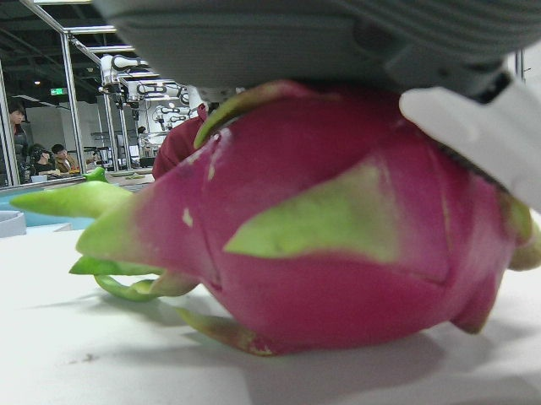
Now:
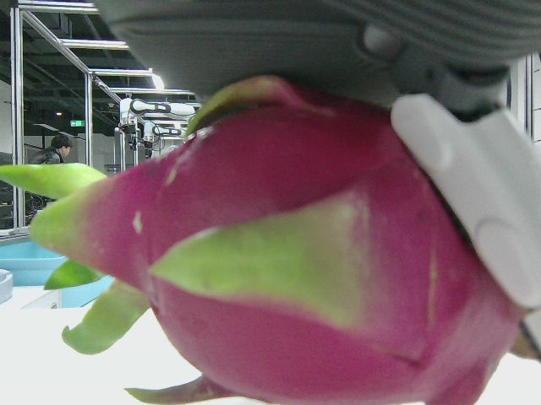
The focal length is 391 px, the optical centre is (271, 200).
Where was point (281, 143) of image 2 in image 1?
moved
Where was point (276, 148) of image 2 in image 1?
moved
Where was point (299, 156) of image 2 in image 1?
moved
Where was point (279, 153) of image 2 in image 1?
moved
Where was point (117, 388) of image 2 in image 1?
hidden
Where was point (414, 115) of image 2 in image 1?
moved
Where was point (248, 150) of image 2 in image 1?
moved
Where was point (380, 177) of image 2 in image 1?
moved
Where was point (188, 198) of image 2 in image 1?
moved
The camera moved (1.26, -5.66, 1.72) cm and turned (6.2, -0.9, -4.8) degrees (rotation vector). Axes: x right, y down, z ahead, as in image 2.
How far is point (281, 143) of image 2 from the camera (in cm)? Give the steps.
Same point in image 1: it moved, so can't triangulate
Depth ≈ 8.2 cm
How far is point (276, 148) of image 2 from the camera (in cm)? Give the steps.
Same point in image 1: it moved, so can't triangulate
Depth ≈ 8.2 cm
